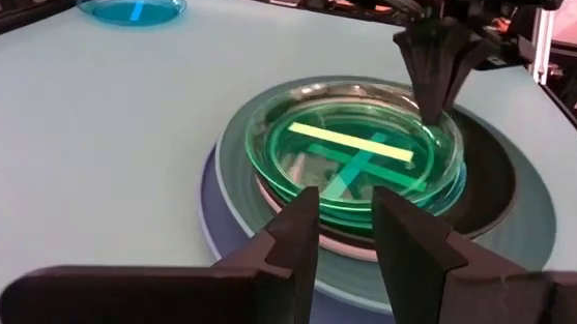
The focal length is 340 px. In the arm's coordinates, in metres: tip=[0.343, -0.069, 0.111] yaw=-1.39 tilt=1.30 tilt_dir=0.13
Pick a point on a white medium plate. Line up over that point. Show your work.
White medium plate: pixel (340, 248)
Spot straight below the gripper: below the picture
Offset right in the picture ~ 0.016 m
Offset up in the picture ~ 0.037 m
Picture right, in the arm's axes = (cos(yaw), sin(yaw)) = (cos(-1.39), sin(-1.39)) = (0.180, -0.984)
Picture up, in the arm's axes = (-sin(yaw), cos(yaw)) = (0.984, 0.180)
Move = offset right * picture right + offset up * picture up = 0.016 * (0.180, -0.984) + 0.037 * (0.984, 0.180) = (0.039, -0.009) m
Goal = tip + move = (0.343, -0.069) + (0.039, -0.009) = (0.382, -0.078) m
Length of the move = sqrt(0.039**2 + (-0.009)**2) = 0.040 m
Already lined up (within 0.02 m)? 0.040 >= 0.02, so no
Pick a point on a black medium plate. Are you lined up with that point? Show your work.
Black medium plate: pixel (492, 175)
Spot straight below the gripper: below the picture
Offset right in the picture ~ 0.128 m
Offset up in the picture ~ 0.102 m
Picture right, in the arm's axes = (cos(yaw), sin(yaw)) = (cos(-1.39), sin(-1.39)) = (0.180, -0.984)
Picture up, in the arm's axes = (-sin(yaw), cos(yaw)) = (0.984, 0.180)
Move = offset right * picture right + offset up * picture up = 0.128 * (0.180, -0.984) + 0.102 * (0.984, 0.180) = (0.123, -0.108) m
Goal = tip + move = (0.343, -0.069) + (0.123, -0.108) = (0.466, -0.177) m
Length of the move = sqrt(0.123**2 + (-0.108)**2) = 0.164 m
Lined up (within 0.02 m)? 0.164 >= 0.02, so no
